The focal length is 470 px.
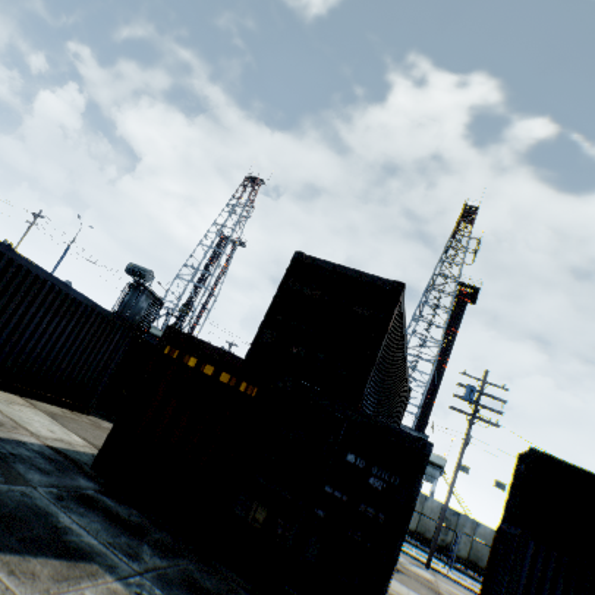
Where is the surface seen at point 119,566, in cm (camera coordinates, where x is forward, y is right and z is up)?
(548, -207, -304)

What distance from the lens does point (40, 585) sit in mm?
4173

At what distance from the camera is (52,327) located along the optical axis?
11713mm

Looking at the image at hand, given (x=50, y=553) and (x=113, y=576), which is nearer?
(x=50, y=553)

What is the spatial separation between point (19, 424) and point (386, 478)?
6.90 metres

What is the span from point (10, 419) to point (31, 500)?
386 centimetres

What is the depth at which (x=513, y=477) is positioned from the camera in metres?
21.6

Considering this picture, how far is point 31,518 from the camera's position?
5.33 meters

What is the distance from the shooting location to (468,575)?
35.7 m

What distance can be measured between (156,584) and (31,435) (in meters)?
4.57

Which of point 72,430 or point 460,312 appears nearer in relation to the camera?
point 72,430

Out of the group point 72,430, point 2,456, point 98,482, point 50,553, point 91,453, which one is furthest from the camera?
point 72,430

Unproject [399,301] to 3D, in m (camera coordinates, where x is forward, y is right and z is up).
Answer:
(10.38, 2.06, -0.01)

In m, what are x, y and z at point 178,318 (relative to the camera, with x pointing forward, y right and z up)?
(64.66, -17.04, -2.77)

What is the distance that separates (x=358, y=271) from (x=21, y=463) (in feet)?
24.4

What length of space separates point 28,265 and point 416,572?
18.6 m

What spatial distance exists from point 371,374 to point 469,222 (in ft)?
172

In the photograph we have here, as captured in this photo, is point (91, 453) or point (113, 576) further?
point (91, 453)

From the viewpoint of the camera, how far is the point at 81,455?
927cm

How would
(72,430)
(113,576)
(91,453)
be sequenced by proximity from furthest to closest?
(72,430)
(91,453)
(113,576)

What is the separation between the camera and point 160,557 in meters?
6.45

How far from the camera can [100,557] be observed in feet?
17.7

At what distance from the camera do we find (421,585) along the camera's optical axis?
17.4 m
